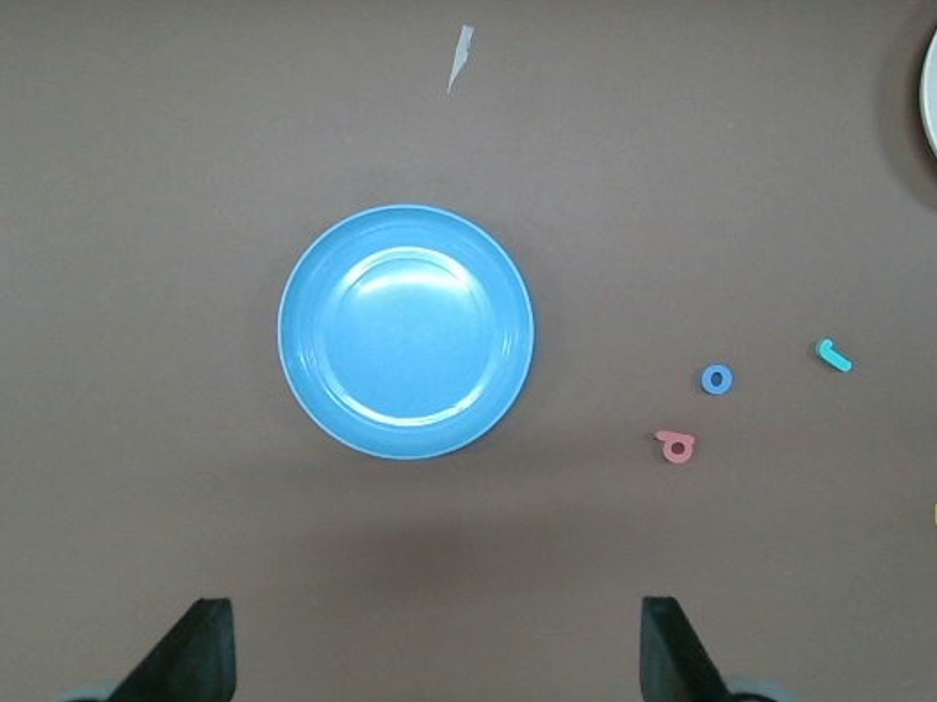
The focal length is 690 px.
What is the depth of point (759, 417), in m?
0.575
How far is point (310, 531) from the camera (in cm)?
56.5
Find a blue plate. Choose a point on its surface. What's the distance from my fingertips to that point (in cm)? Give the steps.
Where the fingertips would meet: at (439, 612), depth: about 16.4 cm
Blue plate: at (403, 309), depth: about 55.2 cm
Forward = object depth - fingertip depth = 55.2 - 16.4 = 38.8 cm
Right of the fingertips: about -5.3 cm
Down from the fingertips: about -9.6 cm
Straight-line distance = sqrt(forward^2 + right^2 + down^2) = sqrt(38.8^2 + (-5.3)^2 + (-9.6)^2) = 40.3 cm
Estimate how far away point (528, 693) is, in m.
0.581
